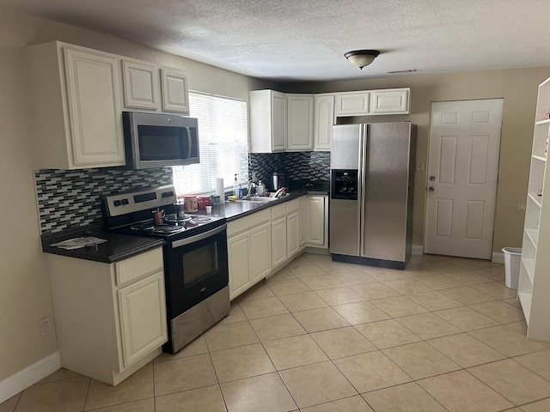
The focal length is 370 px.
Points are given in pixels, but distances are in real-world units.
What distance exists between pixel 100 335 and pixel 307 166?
3731mm

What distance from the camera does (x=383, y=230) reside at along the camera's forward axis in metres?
4.35

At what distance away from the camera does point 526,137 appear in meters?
4.30

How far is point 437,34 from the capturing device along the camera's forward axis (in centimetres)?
278

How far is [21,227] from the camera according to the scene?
2273 millimetres

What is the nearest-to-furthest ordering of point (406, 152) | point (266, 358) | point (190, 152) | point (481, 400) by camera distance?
point (481, 400), point (266, 358), point (190, 152), point (406, 152)

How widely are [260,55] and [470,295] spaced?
304cm

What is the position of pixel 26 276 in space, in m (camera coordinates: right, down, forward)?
(-1.56, 0.44, 2.33)

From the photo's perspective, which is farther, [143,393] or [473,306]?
[473,306]

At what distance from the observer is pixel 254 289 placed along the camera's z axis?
3.86 metres

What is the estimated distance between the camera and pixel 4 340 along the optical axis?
7.33 ft

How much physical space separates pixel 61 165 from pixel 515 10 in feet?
9.55

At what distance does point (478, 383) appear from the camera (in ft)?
7.62

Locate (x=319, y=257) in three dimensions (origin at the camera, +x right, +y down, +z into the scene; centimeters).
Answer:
(59, 68, 494)

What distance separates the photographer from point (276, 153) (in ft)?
17.2

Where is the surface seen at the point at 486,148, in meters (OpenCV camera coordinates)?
(2.56, -0.69, 4.50)

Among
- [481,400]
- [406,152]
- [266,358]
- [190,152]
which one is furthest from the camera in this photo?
[406,152]

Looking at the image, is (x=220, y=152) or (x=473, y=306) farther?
(x=220, y=152)

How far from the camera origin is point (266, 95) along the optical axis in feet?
14.7

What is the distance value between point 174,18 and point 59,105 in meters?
0.87

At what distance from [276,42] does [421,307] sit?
2.62m

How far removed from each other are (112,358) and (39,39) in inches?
79.6

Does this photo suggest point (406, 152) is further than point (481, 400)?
Yes
